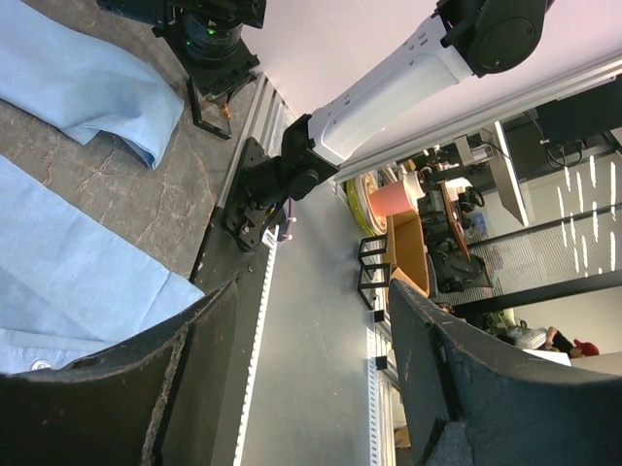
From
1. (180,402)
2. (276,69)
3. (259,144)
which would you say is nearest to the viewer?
(180,402)

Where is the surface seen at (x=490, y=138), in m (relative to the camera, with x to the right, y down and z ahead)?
(0.462, -0.258, 1.002)

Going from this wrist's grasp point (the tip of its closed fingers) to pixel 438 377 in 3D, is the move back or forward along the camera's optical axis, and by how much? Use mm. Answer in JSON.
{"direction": "back", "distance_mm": 62}

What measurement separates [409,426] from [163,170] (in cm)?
40.4

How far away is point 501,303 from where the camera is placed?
3944 mm

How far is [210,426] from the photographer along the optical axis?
0.110 metres

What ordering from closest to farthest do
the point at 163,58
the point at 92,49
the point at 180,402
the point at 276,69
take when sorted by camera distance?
the point at 180,402 < the point at 92,49 < the point at 163,58 < the point at 276,69

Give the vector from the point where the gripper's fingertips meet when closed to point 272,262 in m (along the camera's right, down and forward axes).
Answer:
(-0.064, 0.023, 0.428)

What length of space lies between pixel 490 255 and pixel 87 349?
4326mm

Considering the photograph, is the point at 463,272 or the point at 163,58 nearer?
the point at 163,58

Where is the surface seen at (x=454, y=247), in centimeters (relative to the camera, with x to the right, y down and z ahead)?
(135.2, 11.5, 371.8)

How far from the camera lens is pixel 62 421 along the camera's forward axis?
5.1 cm

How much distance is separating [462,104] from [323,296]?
498 millimetres

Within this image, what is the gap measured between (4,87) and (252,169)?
0.988ft

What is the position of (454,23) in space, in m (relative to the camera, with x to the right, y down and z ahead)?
(0.139, -0.213, 0.379)

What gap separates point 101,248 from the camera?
33.5 cm

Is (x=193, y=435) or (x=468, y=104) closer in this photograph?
(x=193, y=435)

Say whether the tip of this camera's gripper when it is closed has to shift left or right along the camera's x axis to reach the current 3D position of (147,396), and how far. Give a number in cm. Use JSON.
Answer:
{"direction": "left", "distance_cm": 2.9}

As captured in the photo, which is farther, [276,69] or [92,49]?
[276,69]

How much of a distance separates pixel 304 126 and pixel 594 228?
4265 mm

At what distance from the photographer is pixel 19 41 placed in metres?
0.320

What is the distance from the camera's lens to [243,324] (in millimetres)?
476

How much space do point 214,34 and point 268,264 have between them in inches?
12.45

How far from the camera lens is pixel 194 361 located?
9.6 cm

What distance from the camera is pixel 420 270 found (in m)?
1.202

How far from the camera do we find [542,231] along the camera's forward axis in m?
3.922

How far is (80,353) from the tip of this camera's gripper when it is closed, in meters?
0.231
